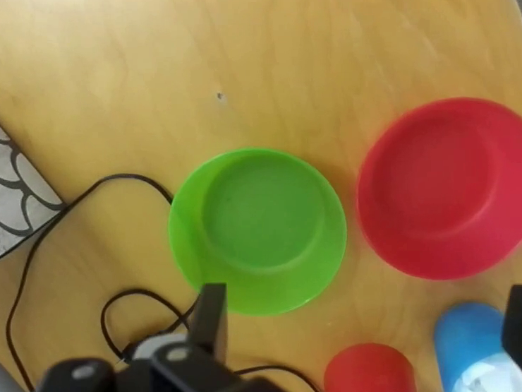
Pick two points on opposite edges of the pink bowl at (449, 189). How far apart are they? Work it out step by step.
Real size ≈ 12.0 cm
Edge pixels: (381, 258), (521, 118)
Apparent size = √((521 - 381)² + (258 - 118)²) = 198 px
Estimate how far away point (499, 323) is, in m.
0.37
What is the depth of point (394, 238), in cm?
37.1
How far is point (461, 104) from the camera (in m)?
0.32
